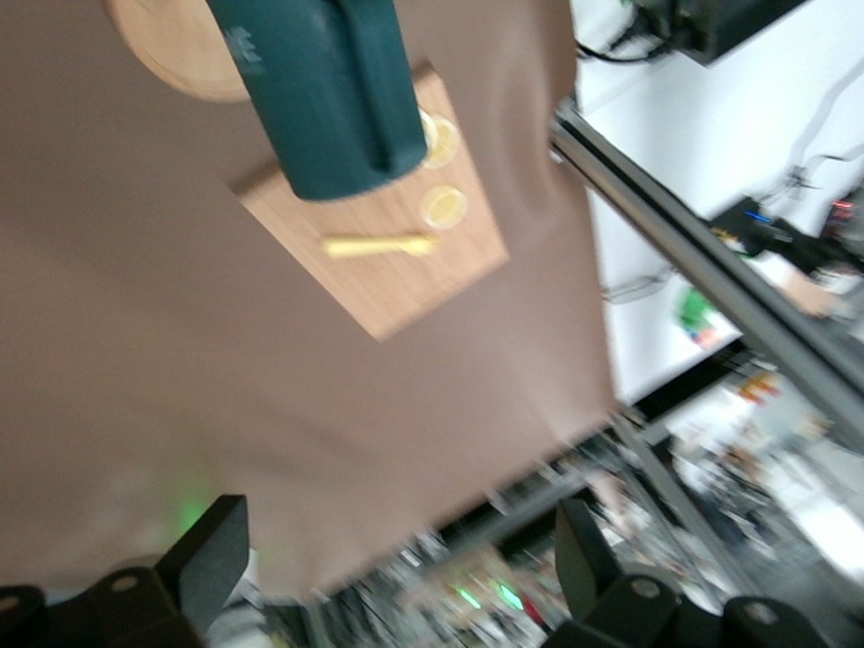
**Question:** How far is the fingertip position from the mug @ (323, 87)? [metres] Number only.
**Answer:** 0.176

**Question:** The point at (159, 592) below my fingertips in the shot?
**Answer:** yes

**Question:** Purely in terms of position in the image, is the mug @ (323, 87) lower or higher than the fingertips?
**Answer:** higher

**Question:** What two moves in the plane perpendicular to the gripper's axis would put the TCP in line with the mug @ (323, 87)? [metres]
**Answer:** left 0.037 / up 0.158

